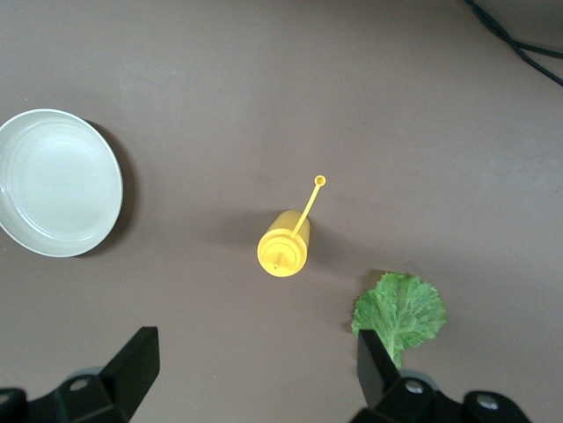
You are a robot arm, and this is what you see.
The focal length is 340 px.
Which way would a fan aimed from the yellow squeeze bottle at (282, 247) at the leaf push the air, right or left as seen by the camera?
right
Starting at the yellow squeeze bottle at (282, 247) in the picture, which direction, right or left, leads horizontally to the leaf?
right
